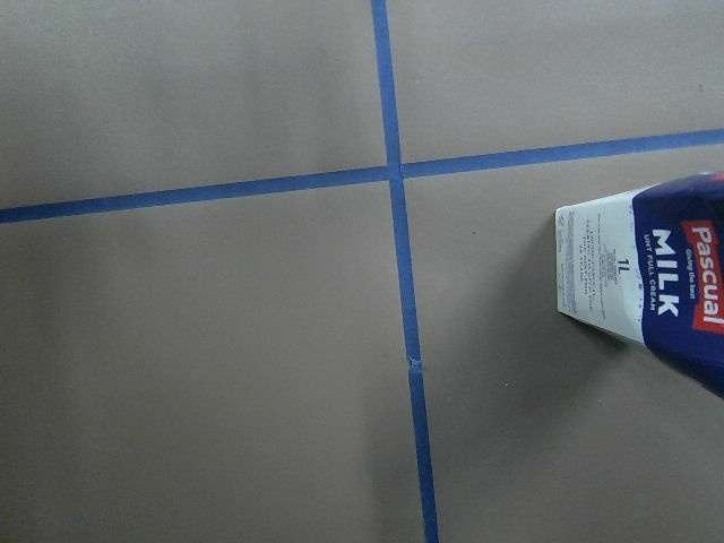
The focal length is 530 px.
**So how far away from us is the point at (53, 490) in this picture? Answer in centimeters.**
38.4

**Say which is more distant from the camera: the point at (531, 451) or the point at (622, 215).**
point at (531, 451)

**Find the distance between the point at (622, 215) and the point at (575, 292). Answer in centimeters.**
8.0

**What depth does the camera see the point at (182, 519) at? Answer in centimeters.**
38.1

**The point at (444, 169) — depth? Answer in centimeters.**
35.4

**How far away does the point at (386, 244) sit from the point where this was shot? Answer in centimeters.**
35.9

